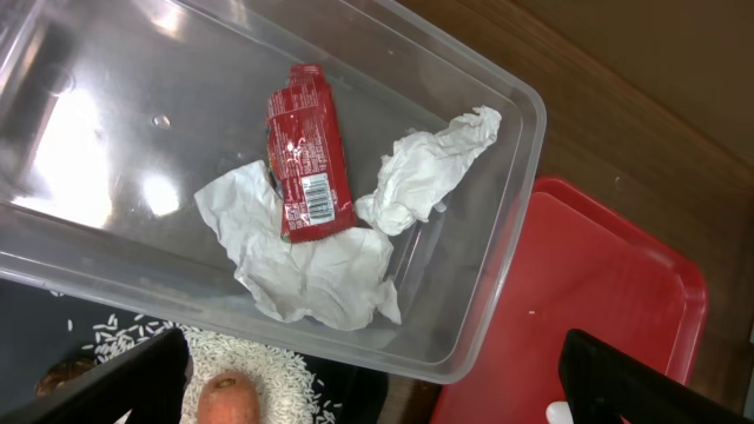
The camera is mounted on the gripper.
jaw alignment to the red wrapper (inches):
left by 2; up by 0
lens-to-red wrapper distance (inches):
10
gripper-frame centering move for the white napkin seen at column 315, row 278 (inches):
left by 2; down by 3
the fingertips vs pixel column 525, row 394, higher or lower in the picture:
higher
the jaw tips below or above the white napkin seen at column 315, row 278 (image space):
below
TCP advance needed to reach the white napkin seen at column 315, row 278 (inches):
6
